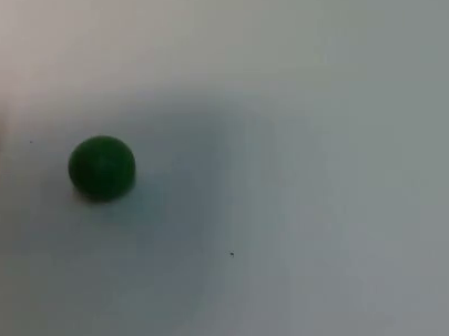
Prompt: How far from the camera would you say the green ball is?
a: 45.5 centimetres
b: 12.7 centimetres
c: 6.7 centimetres
d: 24.0 centimetres
Response: a

Prompt: Tell me if the green ball would slide into a 10 centimetres opening without touching the sides.
a: Yes
b: No
Response: a

